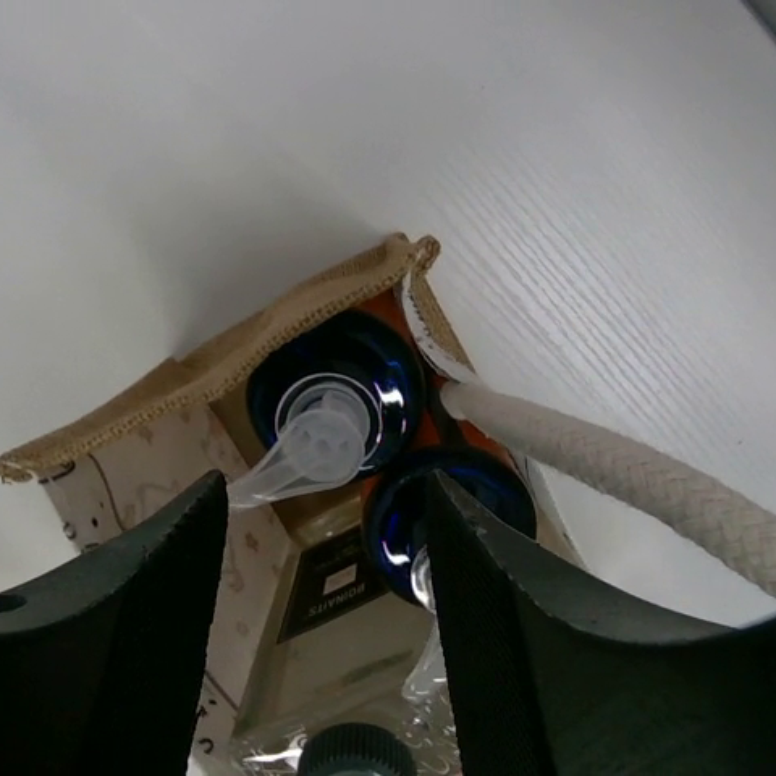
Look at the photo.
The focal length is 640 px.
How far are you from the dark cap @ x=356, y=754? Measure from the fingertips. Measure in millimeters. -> 82 mm
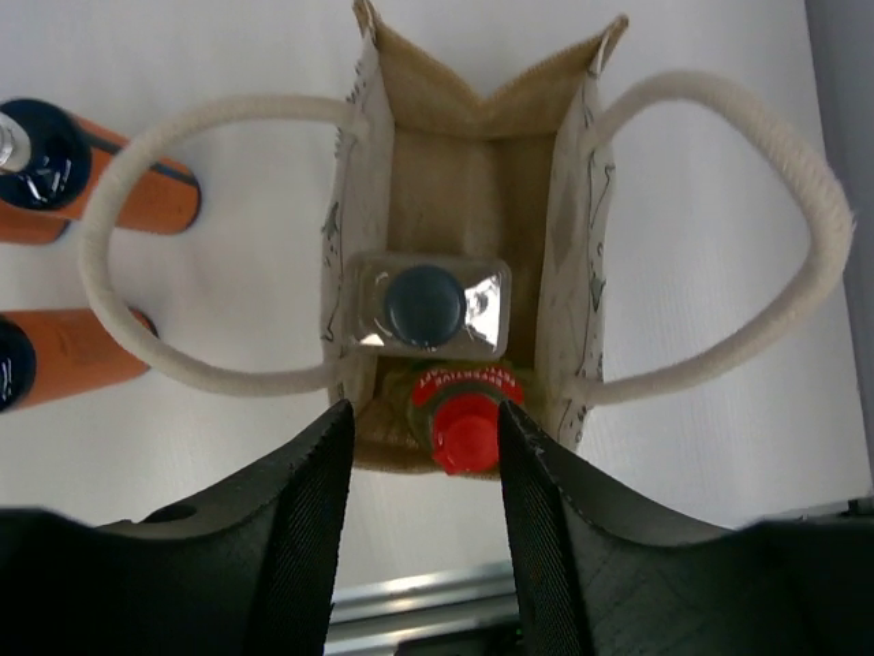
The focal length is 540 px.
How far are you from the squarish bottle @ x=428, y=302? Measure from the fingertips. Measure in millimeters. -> 76 mm
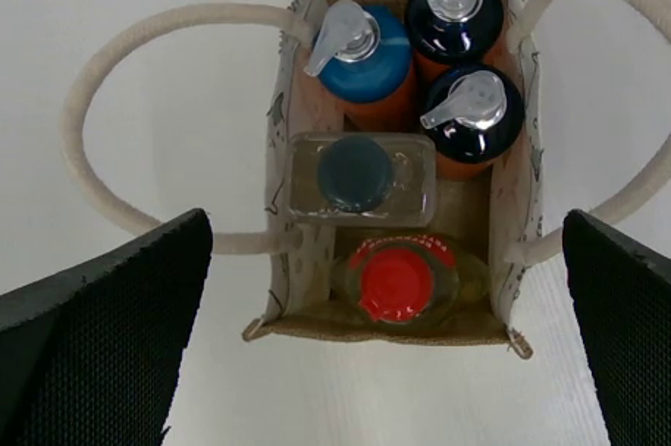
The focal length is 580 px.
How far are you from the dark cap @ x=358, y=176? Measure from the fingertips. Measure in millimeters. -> 115 mm
